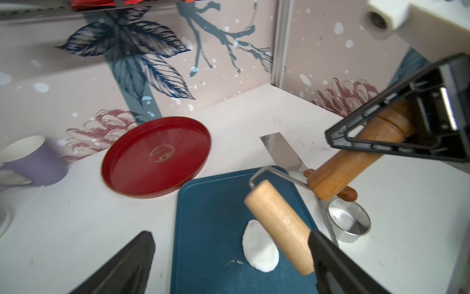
Give me the position of the dough, taking the gripper's closed fingertip point as the reference, in cm along the camera axes (x right, y down, z forward). -> 4.9, 12.0, 18.9
